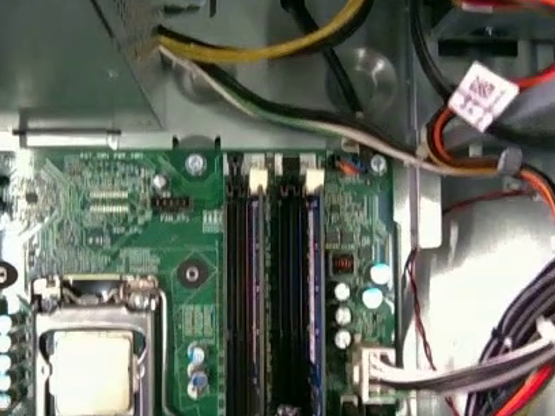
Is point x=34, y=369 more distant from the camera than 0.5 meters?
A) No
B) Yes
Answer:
A
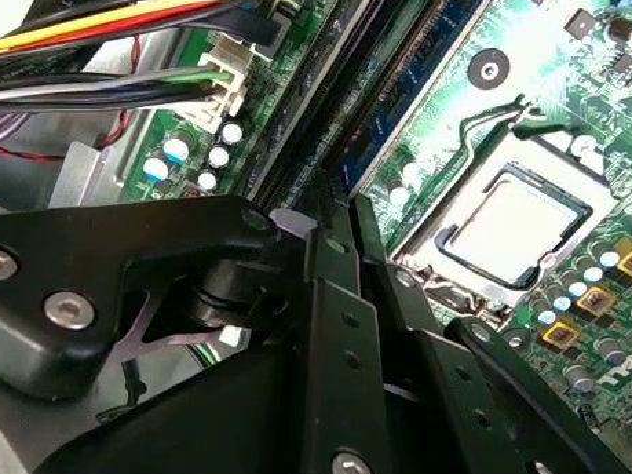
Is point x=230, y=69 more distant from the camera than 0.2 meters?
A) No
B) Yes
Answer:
A
